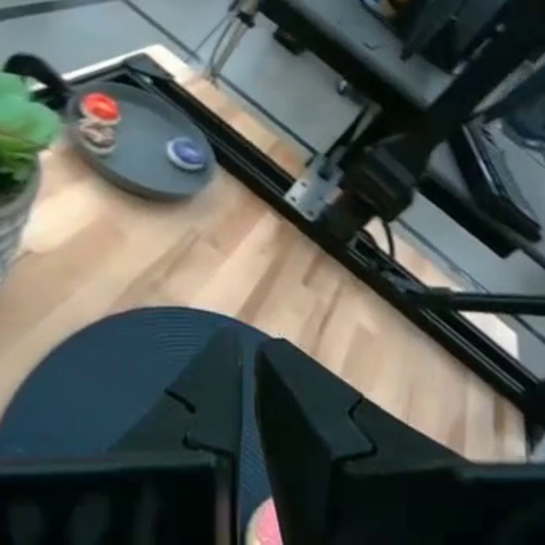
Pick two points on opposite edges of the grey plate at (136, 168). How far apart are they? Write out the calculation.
True size ≈ 19.2 cm
Edge pixels: (70, 99), (206, 185)
Size in pixels = sqrt((206 - 70)^2 + (185 - 99)^2) = 161 px
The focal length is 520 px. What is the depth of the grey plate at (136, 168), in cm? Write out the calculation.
Distance = focal length * true size / size in pixels = 520 * 19.2 / 161 = 62.0 cm
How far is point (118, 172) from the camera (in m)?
0.566
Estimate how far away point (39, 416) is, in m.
0.373
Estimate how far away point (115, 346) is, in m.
0.443
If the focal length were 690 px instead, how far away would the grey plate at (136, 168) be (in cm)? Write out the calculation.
Distance = focal length * true size / size in pixels = 690 * 19.2 / 161 = 82.3 cm
